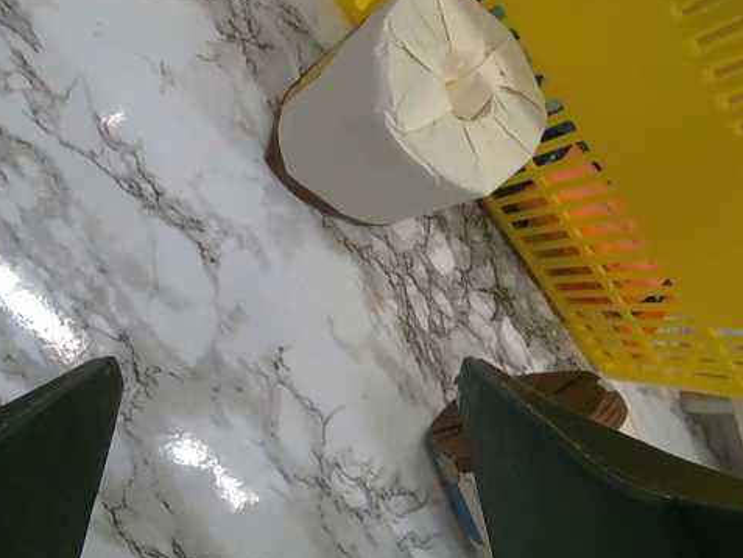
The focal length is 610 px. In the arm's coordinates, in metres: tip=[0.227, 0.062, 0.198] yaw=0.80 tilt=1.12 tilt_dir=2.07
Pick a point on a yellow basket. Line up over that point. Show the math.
Yellow basket: pixel (656, 211)
Where the gripper would land: (108, 384)
Error right in the picture ≈ 0.277 m
Error up in the picture ≈ 0.099 m
Picture right, in the arm's axes = (cos(yaw), sin(yaw)) = (cos(0.80), sin(0.80)) = (0.697, 0.717)
Picture up, in the arm's axes = (-sin(yaw), cos(yaw)) = (-0.717, 0.697)
Move = error right × picture right + error up × picture up = 0.277 × (0.697, 0.717) + 0.099 × (-0.717, 0.697) = (0.122, 0.268) m
Target = tip + move = (0.227, 0.062) + (0.122, 0.268) = (0.349, 0.330) m
Distance to move = √(0.122² + 0.268²) = 0.294 m
Lined up before moving (within 0.02 m)? 0.294 ≥ 0.02, so no
